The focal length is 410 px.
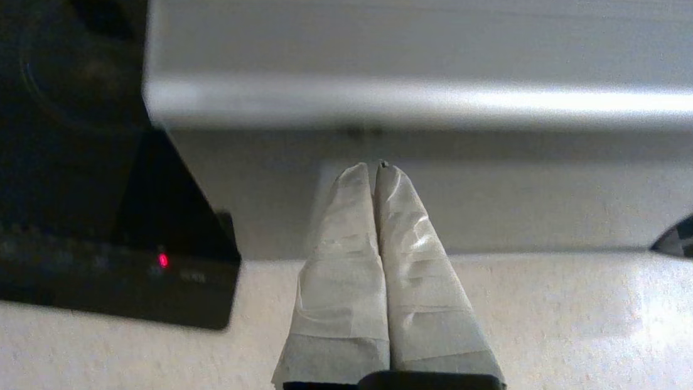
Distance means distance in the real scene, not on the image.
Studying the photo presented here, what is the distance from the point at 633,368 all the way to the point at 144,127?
477 millimetres

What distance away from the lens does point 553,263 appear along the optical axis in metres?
0.38

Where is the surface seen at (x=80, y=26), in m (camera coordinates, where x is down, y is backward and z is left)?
(-0.150, -0.348, 0.236)

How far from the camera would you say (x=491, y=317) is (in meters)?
0.36

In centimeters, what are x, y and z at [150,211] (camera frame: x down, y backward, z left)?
(1.3, -32.0, 15.9)

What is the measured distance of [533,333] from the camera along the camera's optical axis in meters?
0.36

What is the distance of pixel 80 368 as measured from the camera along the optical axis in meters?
0.29

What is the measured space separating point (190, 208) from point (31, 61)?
0.19m

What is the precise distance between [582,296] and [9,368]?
1.552 ft

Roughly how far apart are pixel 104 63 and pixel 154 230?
15.5 cm

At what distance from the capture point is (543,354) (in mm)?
356

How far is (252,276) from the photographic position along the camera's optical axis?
328mm

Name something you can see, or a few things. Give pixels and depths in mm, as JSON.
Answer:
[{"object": "small red light", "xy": [163, 260], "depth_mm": 314}]

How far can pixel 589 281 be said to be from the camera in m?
0.38

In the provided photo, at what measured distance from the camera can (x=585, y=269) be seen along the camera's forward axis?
38.2 cm
